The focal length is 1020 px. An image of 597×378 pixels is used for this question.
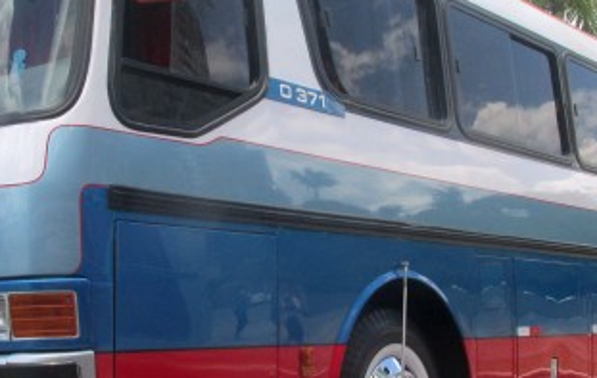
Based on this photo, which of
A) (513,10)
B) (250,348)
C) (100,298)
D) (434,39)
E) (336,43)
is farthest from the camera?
(513,10)

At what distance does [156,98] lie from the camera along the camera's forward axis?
166 inches

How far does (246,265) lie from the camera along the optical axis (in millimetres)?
4439

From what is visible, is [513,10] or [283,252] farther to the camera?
[513,10]

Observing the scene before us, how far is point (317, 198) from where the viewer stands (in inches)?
196

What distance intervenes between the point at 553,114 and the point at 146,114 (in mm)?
4430

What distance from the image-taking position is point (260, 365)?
4.47 meters

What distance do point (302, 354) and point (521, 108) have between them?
10.7 feet

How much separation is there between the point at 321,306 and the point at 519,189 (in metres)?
2.54

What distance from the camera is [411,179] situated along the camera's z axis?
579 centimetres

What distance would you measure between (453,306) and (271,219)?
178 centimetres

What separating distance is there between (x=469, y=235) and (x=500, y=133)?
0.93 m

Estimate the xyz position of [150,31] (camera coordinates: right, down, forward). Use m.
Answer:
(-0.62, -0.66, 4.25)

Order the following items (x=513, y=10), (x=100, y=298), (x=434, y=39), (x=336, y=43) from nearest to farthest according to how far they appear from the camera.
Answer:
(x=100, y=298), (x=336, y=43), (x=434, y=39), (x=513, y=10)

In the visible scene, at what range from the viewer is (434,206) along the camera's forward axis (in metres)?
5.95

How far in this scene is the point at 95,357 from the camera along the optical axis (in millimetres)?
3725

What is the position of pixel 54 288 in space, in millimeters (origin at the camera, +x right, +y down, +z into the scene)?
(-895, 367, 3691)

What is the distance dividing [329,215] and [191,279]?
1.10 metres

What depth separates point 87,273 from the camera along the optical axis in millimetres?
3731

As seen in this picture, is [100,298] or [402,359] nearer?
[100,298]

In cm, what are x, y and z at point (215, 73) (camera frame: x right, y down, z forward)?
(-37, -52, 454)

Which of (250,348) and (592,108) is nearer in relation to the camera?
(250,348)

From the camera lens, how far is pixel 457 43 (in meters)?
6.62
